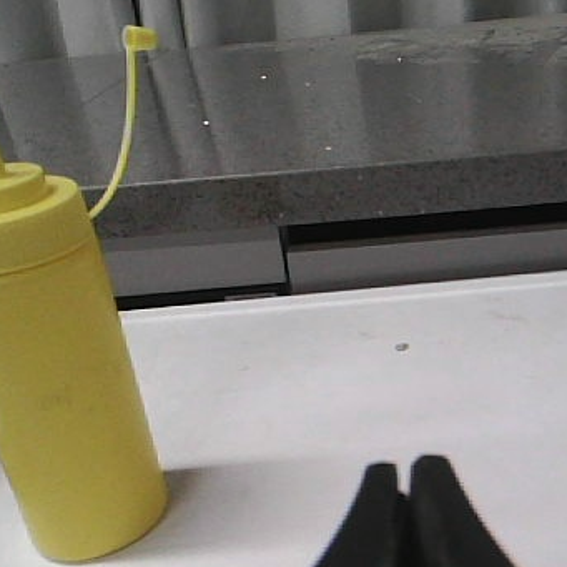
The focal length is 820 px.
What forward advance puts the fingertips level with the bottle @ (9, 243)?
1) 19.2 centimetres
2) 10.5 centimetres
1
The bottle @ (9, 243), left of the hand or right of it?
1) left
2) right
1
